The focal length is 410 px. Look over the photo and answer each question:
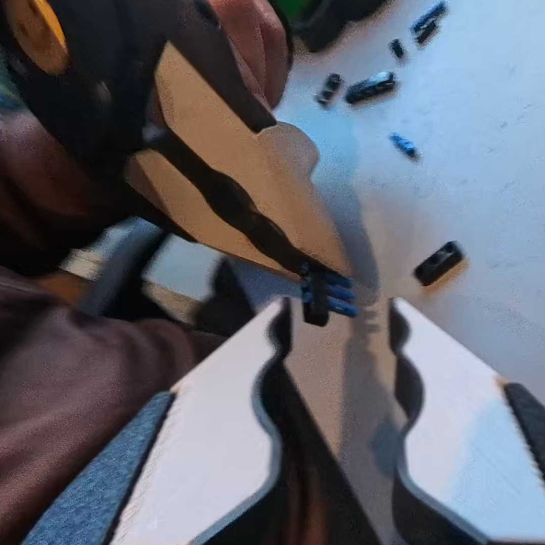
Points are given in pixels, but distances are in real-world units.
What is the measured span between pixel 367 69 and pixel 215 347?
23.7cm

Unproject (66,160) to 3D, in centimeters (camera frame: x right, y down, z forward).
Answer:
(-14.9, -7.7, 35.9)

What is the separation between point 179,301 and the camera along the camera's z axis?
3.818 ft

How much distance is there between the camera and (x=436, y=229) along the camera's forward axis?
194 mm

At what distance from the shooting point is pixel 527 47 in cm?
20.9

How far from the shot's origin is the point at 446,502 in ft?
0.192

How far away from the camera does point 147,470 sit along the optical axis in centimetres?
7.4

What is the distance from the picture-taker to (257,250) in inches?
7.09

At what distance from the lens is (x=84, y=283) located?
39.30 inches

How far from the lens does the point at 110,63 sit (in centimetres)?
17.2

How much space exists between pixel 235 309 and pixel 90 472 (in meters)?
0.365

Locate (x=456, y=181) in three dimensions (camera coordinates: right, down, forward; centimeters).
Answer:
(9.2, -4.4, 20.0)

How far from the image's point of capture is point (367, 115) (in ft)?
0.929

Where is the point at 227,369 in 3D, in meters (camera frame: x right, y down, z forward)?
(-0.011, 0.025, 0.101)
